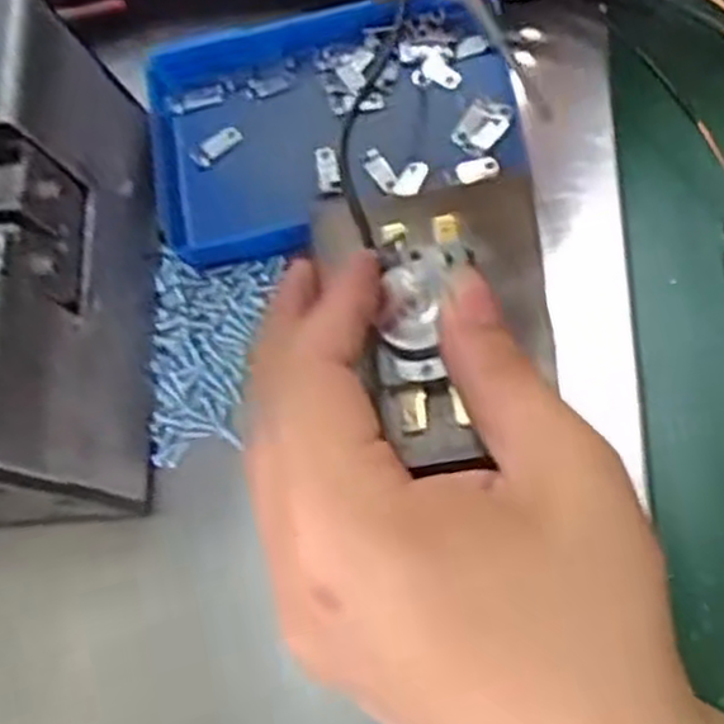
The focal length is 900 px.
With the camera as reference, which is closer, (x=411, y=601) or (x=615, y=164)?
(x=411, y=601)

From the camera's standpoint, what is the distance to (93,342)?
259 millimetres

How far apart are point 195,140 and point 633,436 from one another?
0.565 feet

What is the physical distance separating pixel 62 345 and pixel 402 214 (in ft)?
0.311

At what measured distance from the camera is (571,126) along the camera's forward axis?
0.967 ft

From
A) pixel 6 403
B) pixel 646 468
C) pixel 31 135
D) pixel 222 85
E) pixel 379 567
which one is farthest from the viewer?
pixel 222 85

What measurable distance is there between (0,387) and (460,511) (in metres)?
0.106

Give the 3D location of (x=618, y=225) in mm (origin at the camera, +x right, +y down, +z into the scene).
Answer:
(85, -45, 290)

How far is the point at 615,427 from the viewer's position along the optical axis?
0.902 ft

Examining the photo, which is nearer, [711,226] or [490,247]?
[490,247]

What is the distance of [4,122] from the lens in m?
0.236

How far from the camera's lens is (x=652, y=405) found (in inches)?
10.74

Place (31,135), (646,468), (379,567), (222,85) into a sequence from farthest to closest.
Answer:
(222,85) → (646,468) → (31,135) → (379,567)

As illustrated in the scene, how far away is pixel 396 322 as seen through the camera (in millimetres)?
231

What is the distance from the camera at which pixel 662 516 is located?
10.33 inches

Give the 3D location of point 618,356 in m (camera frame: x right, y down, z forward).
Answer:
(0.083, -0.002, 0.281)

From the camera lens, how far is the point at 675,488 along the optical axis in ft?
0.863

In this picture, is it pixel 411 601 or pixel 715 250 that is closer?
pixel 411 601

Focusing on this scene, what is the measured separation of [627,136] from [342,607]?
0.186m

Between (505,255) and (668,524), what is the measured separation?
0.095 meters

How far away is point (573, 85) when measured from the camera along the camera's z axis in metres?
0.293

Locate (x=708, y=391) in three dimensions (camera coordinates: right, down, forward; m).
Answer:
(0.109, 0.009, 0.268)

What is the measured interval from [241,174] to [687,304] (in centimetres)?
14.9
